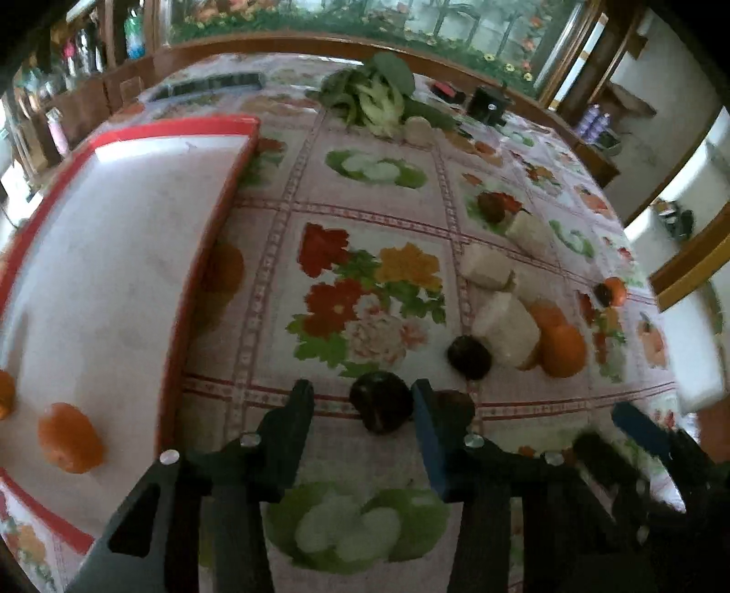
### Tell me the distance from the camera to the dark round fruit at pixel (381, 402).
Estimated at 11.2 cm.

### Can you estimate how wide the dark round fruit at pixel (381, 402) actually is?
Looks like 2.5 cm.

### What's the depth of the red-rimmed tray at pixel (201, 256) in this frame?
The red-rimmed tray at pixel (201, 256) sits about 11.4 cm away.

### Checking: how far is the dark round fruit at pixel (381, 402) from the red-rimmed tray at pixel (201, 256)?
approx 10.4 cm

